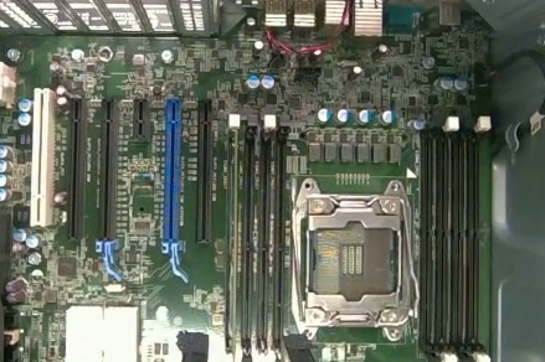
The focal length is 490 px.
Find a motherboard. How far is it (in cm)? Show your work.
Pixel: (235, 191)
Edges: (15, 231), (488, 214)
Apparent size = √((488 - 15)² + (231 - 214)²) = 473 px
Real size ≈ 30.5 cm
Depth = focal length × real size / apparent size = 490 × 30.5 / 473 = 31.6 cm
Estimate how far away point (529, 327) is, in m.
0.280
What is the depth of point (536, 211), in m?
0.278
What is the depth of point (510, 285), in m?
0.298
